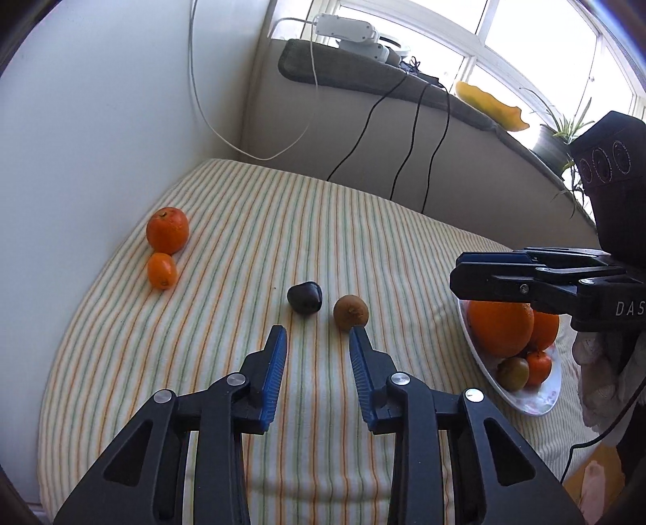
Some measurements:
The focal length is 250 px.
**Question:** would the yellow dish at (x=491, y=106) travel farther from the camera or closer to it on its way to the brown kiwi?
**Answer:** closer

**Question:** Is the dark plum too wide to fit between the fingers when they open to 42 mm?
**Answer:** No.

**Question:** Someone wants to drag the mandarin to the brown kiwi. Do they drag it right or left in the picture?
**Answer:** right

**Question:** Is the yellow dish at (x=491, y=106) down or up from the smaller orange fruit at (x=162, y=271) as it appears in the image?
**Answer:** up

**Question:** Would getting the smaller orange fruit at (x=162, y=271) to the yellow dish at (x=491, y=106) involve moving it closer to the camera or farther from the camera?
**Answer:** farther

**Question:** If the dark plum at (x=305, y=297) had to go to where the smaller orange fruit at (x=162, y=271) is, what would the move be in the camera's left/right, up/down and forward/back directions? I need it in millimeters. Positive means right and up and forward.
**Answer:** [-102, 18, -17]

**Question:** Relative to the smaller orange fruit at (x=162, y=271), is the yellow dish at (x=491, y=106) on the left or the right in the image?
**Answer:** right

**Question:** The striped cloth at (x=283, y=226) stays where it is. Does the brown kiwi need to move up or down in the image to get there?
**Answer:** up

